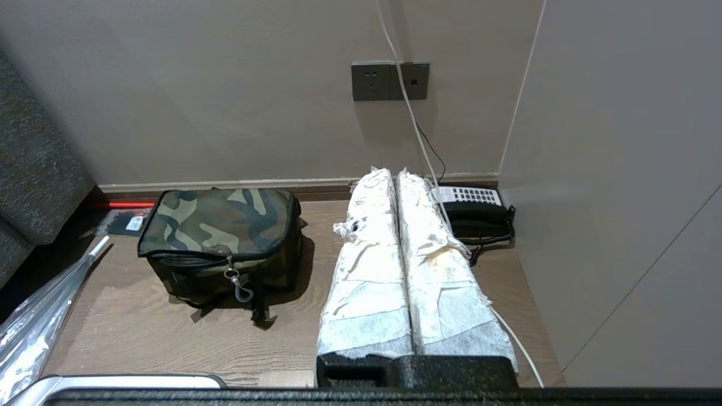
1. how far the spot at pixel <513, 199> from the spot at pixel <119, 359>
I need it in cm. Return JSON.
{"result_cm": 96.8}
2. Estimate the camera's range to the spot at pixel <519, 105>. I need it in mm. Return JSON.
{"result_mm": 864}
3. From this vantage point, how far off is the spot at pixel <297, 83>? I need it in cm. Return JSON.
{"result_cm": 83.8}
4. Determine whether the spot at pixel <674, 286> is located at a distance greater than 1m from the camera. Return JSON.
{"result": false}
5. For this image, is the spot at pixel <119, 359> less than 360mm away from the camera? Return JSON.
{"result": false}
